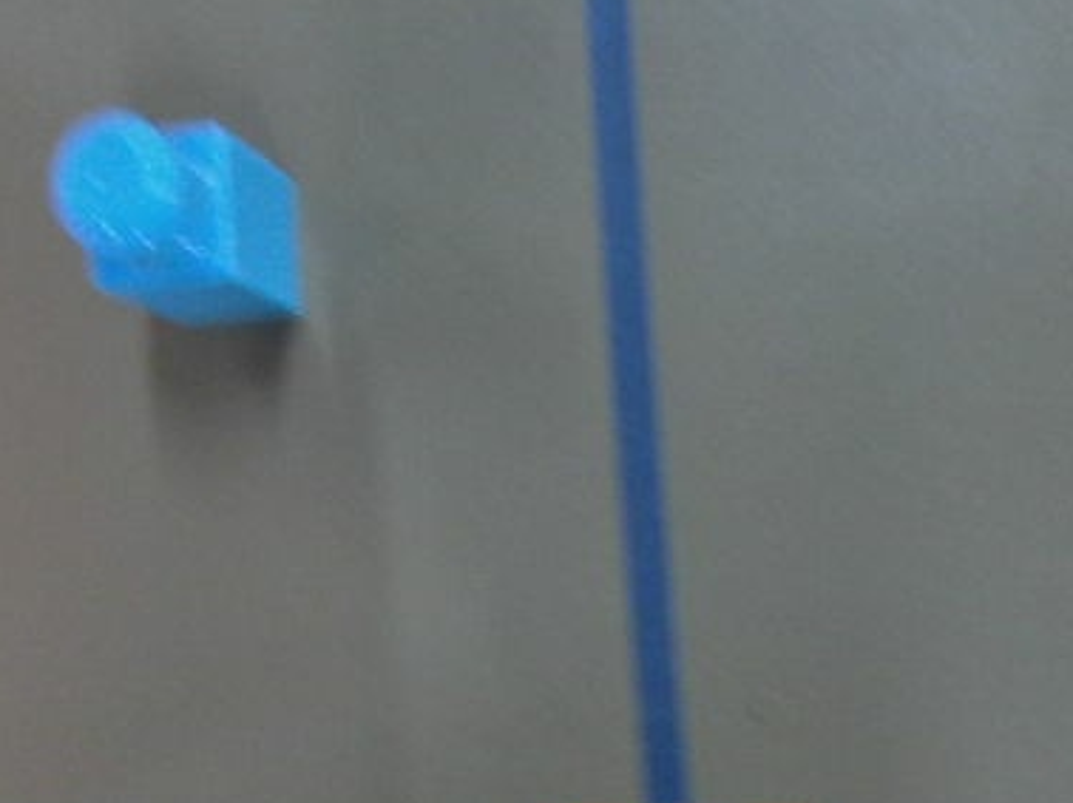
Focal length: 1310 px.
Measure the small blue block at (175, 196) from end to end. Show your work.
Physical size ≈ 4.4 cm
Edge pixels: (175, 126), (175, 322)
Apparent size = 322 − 126 = 196 px
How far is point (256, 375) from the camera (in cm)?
30.7
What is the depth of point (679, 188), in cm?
29.1
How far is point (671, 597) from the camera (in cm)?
28.8
